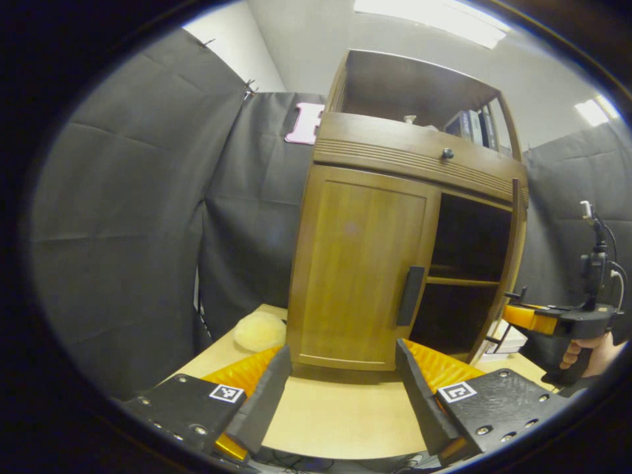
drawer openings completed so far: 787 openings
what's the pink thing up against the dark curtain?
it looks like a pink letter-shaped piece.
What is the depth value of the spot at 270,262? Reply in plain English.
The photo places the spot at 270,262 at a depth of 1.022 m.
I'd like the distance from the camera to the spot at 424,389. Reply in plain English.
The camera sees the spot at 424,389 at a depth of 0.068 m.
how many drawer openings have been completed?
787 drawer openings have been completed so far.
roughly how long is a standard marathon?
about 42 kilometres
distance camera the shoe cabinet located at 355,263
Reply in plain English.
Measured from the camera, the shoe cabinet located at 355,263 is 0.425 m away.
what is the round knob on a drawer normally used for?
pulling the drawer open
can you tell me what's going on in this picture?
a wooden cabinet with one side open stands on a light table between dark curtains, with gripper jaws in front and a hand holding another device on the right.
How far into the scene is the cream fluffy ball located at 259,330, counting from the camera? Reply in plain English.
The distance between the lens and the cream fluffy ball located at 259,330 is 0.605 m.
